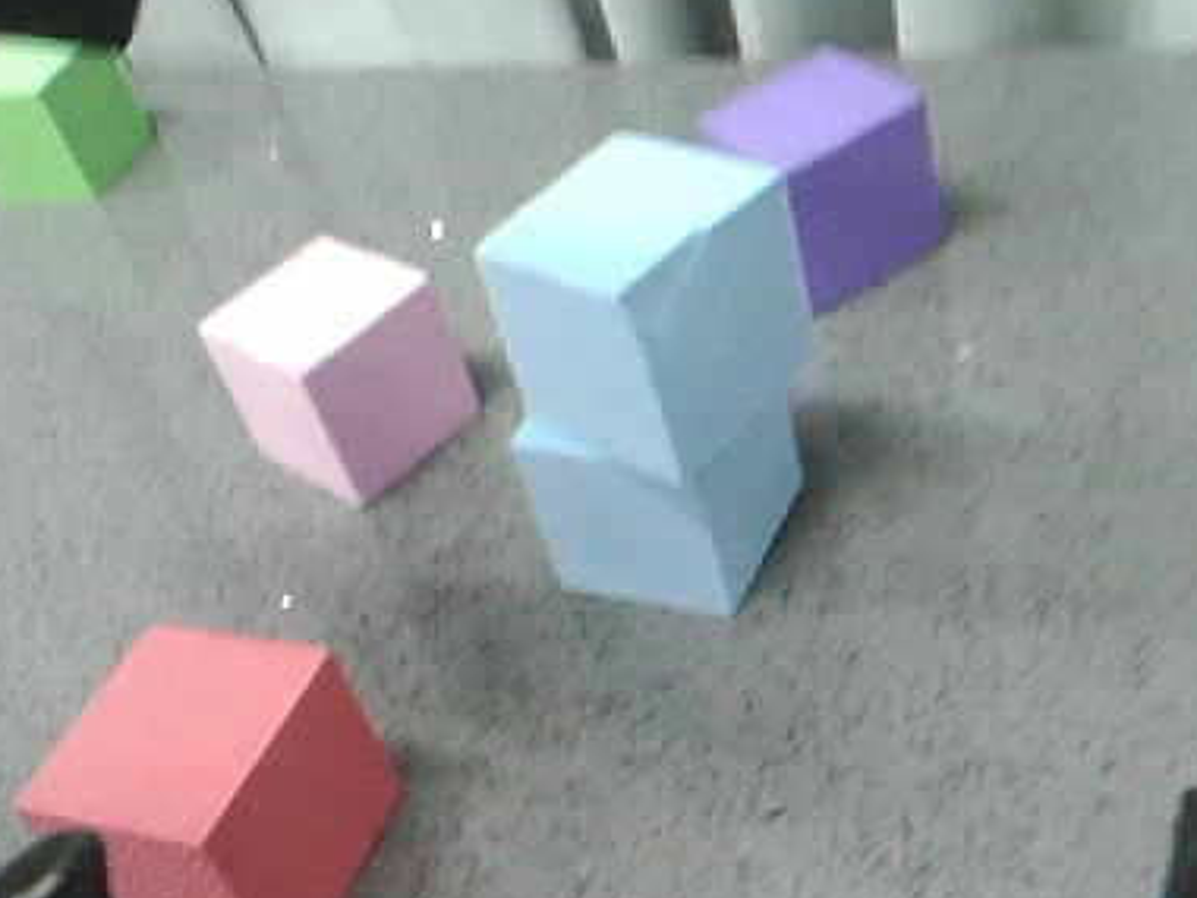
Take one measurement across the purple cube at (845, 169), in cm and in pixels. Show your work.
Physical size ≈ 8.2 cm
Opposite edges: (788, 71), (902, 267)
Size in the image = sqrt((902 - 788)^2 + (267 - 71)^2) = 227 px
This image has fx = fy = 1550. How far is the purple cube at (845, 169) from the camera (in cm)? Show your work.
Depth = focal length * physical size / size in the image = 1550 * 8.2 / 227 = 56.0 cm
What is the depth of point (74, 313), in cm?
69.5
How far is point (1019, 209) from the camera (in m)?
0.578
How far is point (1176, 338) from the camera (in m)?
0.503
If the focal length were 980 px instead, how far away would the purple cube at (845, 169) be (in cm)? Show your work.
Depth = focal length * physical size / size in the image = 980 * 8.2 / 227 = 35.4 cm
